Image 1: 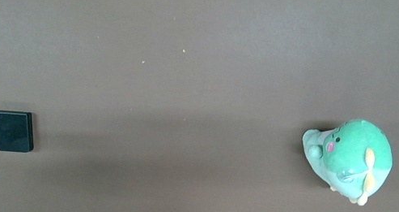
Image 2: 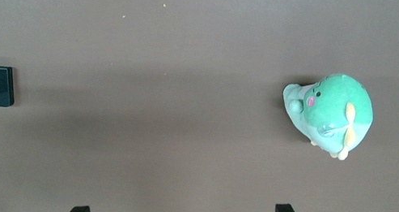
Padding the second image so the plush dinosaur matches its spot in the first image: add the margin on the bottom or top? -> top
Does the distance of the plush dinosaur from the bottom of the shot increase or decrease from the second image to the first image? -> decrease
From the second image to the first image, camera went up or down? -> up
